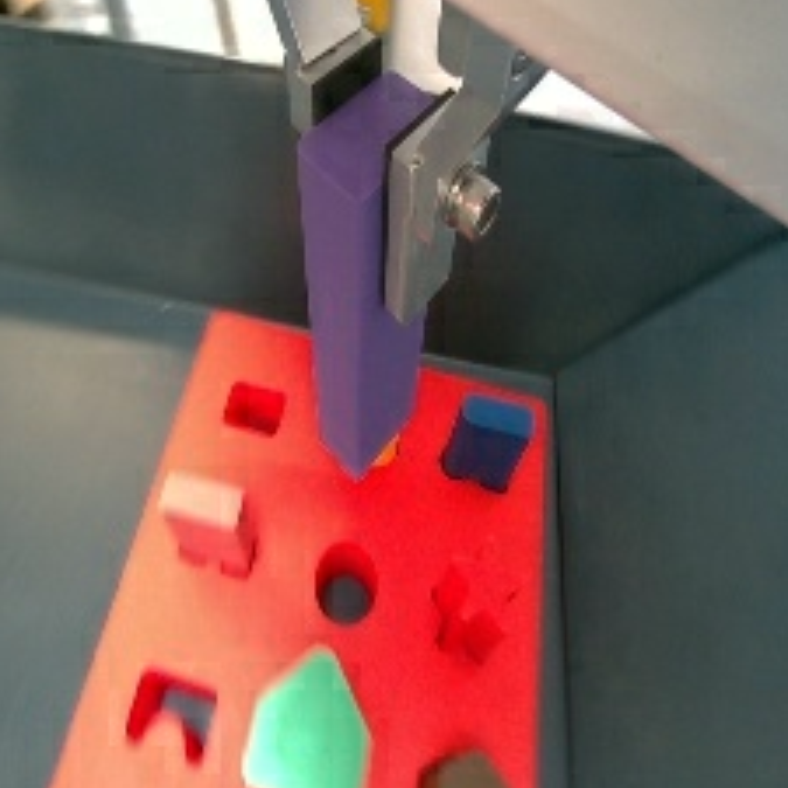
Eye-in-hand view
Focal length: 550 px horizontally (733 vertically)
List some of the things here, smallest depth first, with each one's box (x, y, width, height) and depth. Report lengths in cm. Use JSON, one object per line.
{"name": "pink block", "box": [158, 473, 98, 105], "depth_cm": 26.6}
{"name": "blue block", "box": [441, 396, 95, 98], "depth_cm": 30.1}

